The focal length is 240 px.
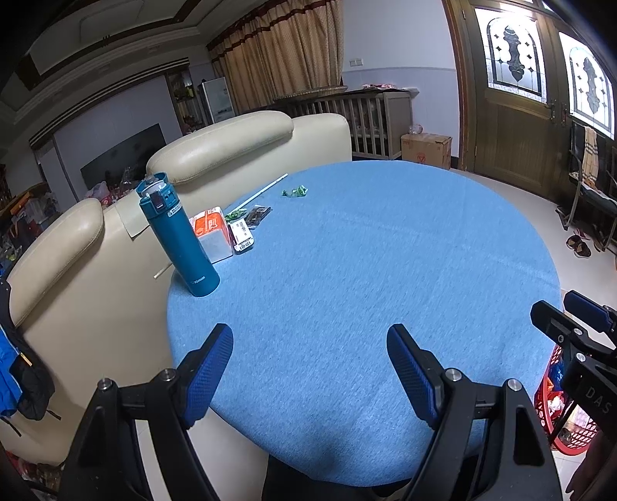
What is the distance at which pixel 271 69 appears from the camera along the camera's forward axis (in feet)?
9.008

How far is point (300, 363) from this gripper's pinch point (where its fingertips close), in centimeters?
18.1

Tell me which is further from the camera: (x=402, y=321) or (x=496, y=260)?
(x=496, y=260)

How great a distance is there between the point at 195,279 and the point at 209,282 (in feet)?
0.095

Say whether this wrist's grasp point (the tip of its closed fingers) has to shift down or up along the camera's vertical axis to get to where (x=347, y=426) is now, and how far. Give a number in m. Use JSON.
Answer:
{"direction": "down", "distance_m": 0.141}

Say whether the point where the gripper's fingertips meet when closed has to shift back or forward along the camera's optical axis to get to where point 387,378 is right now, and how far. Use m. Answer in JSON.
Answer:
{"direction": "forward", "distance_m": 0.115}

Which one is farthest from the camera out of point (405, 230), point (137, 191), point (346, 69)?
point (346, 69)

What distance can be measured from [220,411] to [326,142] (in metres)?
1.016

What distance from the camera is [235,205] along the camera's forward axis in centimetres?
70.6

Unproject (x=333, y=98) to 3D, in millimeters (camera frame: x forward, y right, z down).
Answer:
(1935, 258, -1658)

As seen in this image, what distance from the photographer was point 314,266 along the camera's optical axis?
0.421m

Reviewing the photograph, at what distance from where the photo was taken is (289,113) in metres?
2.456

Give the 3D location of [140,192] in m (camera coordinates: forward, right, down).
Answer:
(0.309, -0.279, -0.121)

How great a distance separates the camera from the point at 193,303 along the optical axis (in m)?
0.406

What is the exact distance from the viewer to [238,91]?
342.7 centimetres

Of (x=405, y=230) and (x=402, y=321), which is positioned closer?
(x=402, y=321)

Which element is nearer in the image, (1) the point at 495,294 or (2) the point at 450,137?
(1) the point at 495,294

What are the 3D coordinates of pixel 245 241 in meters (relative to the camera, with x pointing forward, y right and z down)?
(0.496, -0.134, -0.050)

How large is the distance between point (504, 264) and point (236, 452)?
39.70 inches

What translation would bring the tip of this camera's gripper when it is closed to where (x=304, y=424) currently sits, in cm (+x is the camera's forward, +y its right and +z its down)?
(9.1, -0.4, 14.5)

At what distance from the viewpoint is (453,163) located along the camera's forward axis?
7.015ft

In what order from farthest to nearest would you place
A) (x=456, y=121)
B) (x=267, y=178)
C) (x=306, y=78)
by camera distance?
1. (x=306, y=78)
2. (x=456, y=121)
3. (x=267, y=178)

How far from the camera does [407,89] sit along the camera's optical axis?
186.7cm

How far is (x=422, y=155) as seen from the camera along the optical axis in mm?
1964

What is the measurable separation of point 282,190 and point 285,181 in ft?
0.232

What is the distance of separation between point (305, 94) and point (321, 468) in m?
2.727

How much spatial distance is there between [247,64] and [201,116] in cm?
148.4
